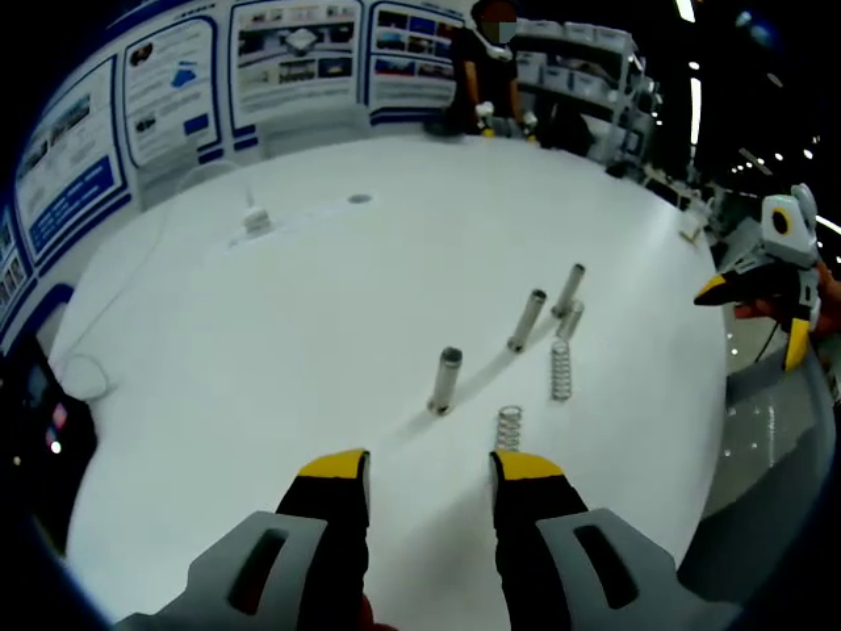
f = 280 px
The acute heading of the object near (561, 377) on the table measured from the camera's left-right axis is 74°.
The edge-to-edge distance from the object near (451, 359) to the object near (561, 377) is 3.2 in.
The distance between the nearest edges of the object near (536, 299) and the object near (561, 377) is 1.1 in.
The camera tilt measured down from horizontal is 45°.
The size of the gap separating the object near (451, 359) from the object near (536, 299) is 2.9 in.
